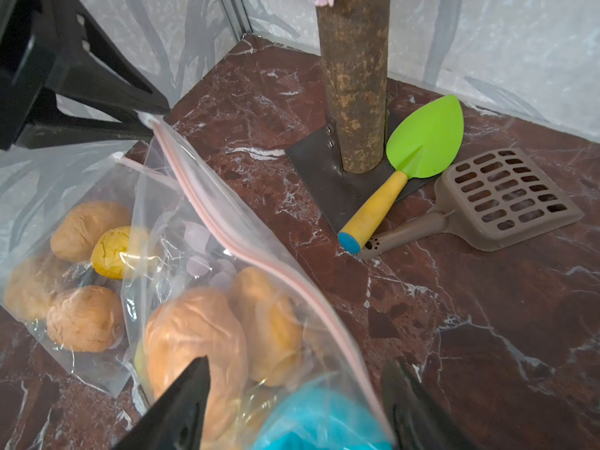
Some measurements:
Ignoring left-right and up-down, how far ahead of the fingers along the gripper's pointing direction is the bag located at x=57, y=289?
170mm.

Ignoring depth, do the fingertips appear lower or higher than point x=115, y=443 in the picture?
Higher.

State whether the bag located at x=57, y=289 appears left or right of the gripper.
Left.

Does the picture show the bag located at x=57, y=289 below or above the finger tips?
Above.

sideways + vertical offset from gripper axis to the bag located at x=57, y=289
Left by 275mm; down by 111mm.

